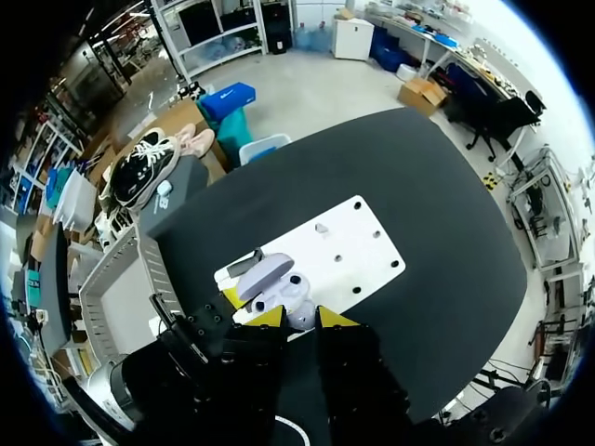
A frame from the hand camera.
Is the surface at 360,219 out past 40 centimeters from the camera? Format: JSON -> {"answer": false}
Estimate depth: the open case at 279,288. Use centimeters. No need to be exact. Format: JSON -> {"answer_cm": 14}
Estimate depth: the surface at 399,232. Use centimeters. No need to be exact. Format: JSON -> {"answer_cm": 33}
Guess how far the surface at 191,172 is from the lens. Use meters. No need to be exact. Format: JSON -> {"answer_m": 0.56}
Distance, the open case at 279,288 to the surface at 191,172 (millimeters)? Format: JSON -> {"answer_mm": 595}
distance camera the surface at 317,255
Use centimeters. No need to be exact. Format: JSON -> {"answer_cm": 32}
